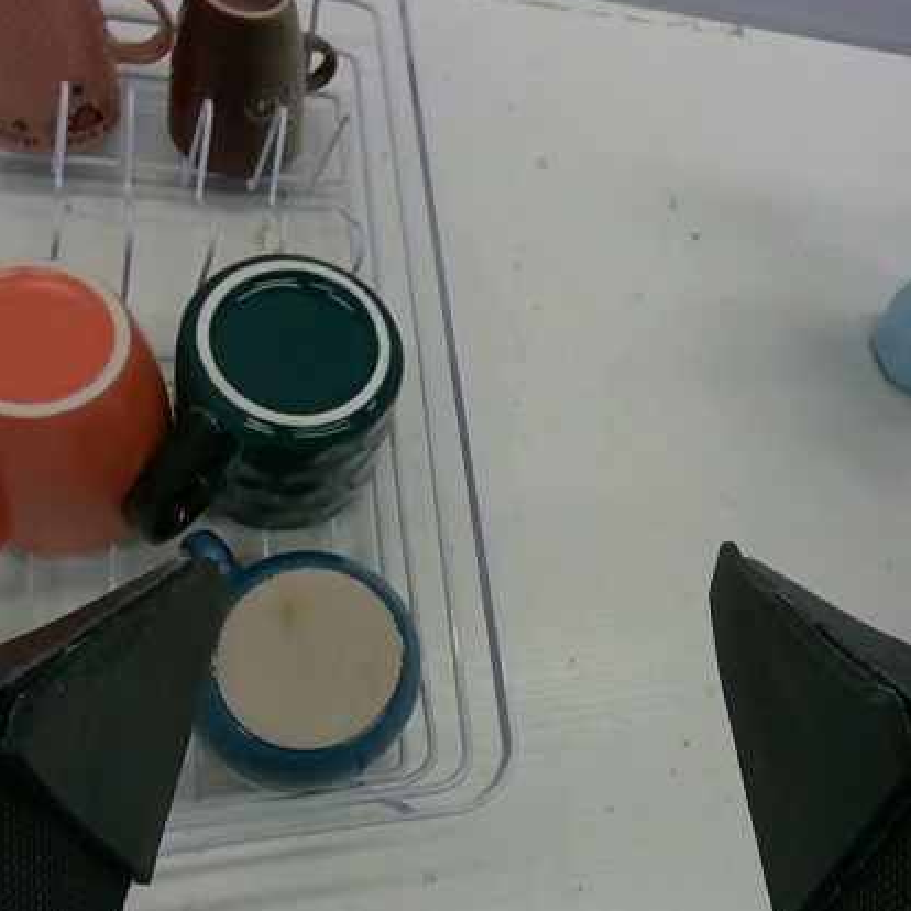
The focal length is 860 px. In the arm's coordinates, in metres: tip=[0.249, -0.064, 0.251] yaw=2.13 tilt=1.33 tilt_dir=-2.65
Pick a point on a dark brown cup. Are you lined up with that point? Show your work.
Dark brown cup: at (238, 53)
Where the gripper would land if it went straight down: (344, 762)
Offset right in the image: about -0.075 m
Offset up in the image: about 0.290 m
Image right, in the arm's axes = (cos(yaw), sin(yaw)) = (cos(2.13), sin(2.13)) = (-0.531, 0.848)
Image up, in the arm's axes = (-sin(yaw), cos(yaw)) = (-0.848, -0.531)
Move = offset right * image right + offset up * image up = -0.075 * (-0.531, 0.848) + 0.290 * (-0.848, -0.531) = (-0.206, -0.218) m
New position = tip + move = (0.249, -0.064) + (-0.206, -0.218) = (0.043, -0.282) m
Length of the move = sqrt((-0.206)^2 + (-0.218)^2) = 0.300 m
Lined up (within 0.02 m)? 0.300 >= 0.02, so no
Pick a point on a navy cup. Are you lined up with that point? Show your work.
Navy cup: at (309, 670)
Where the gripper would land if it went straight down: (344, 762)
Offset right in the image: about -0.014 m
Offset up in the image: about 0.028 m
Image right, in the arm's axes = (cos(yaw), sin(yaw)) = (cos(2.13), sin(2.13)) = (-0.531, 0.848)
Image up, in the arm's axes = (-sin(yaw), cos(yaw)) = (-0.848, -0.531)
Move = offset right * image right + offset up * image up = -0.014 * (-0.531, 0.848) + 0.028 * (-0.848, -0.531) = (-0.016, -0.027) m
New position = tip + move = (0.249, -0.064) + (-0.016, -0.027) = (0.233, -0.091) m
Length of the move = sqrt((-0.016)^2 + (-0.027)^2) = 0.031 m
Lined up (within 0.02 m)? 0.031 >= 0.02, so no
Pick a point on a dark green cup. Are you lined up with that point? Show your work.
Dark green cup: at (289, 370)
Where the gripper would land if it went straight down: (344, 762)
Offset right in the image: about -0.033 m
Offset up in the image: about 0.126 m
Image right, in the arm's axes = (cos(yaw), sin(yaw)) = (cos(2.13), sin(2.13)) = (-0.531, 0.848)
Image up, in the arm's axes = (-sin(yaw), cos(yaw)) = (-0.848, -0.531)
Move = offset right * image right + offset up * image up = -0.033 * (-0.531, 0.848) + 0.126 * (-0.848, -0.531) = (-0.089, -0.095) m
New position = tip + move = (0.249, -0.064) + (-0.089, -0.095) = (0.160, -0.159) m
Length of the move = sqrt((-0.089)^2 + (-0.095)^2) = 0.130 m
Lined up (within 0.02 m)? 0.130 >= 0.02, so no
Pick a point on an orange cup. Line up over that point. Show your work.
Orange cup: at (25, 381)
Where the gripper would land if it went straight down: (344, 762)
Offset right in the image: about -0.109 m
Offset up in the image: about 0.095 m
Image right, in the arm's axes = (cos(yaw), sin(yaw)) = (cos(2.13), sin(2.13)) = (-0.531, 0.848)
Image up, in the arm's axes = (-sin(yaw), cos(yaw)) = (-0.848, -0.531)
Move = offset right * image right + offset up * image up = -0.109 * (-0.531, 0.848) + 0.095 * (-0.848, -0.531) = (-0.023, -0.143) m
New position = tip + move = (0.249, -0.064) + (-0.023, -0.143) = (0.226, -0.207) m
Length of the move = sqrt((-0.023)^2 + (-0.143)^2) = 0.145 m
Already lined up (within 0.02 m)? 0.145 >= 0.02, so no
